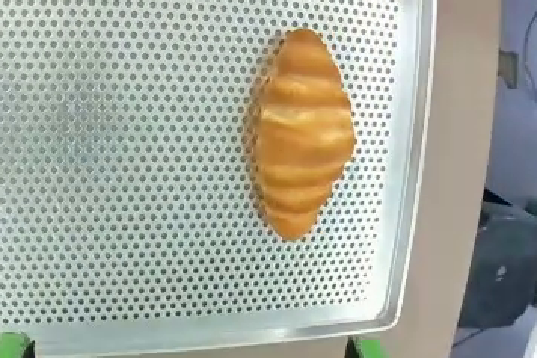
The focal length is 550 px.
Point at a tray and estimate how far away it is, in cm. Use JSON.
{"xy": [83, 123], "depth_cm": 36.1}
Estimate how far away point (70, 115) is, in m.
0.36
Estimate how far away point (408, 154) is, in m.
0.42
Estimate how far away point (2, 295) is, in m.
0.38
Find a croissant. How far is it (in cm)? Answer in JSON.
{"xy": [303, 133], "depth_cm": 34.5}
